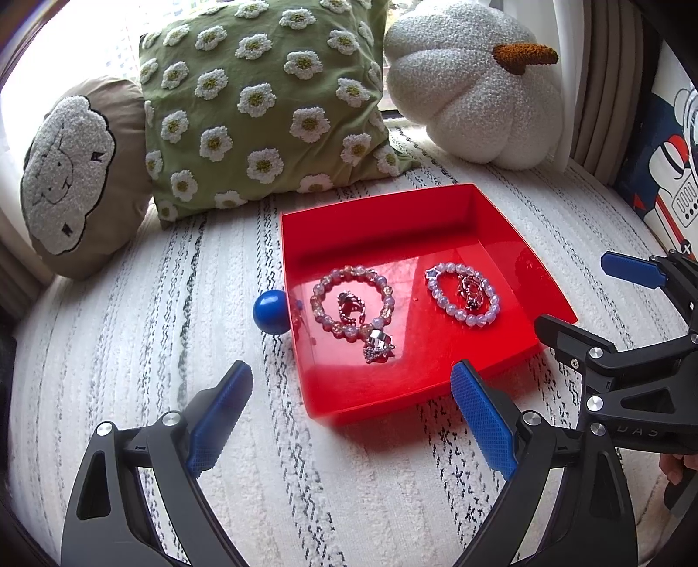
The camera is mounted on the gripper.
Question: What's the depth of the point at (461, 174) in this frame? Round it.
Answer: around 14 inches

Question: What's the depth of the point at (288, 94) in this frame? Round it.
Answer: around 10 inches

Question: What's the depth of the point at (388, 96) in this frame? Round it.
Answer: around 17 inches

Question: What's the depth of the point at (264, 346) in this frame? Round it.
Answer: around 9 inches

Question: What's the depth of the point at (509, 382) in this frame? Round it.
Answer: around 7 inches

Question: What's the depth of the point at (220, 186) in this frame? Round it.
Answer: around 12 inches

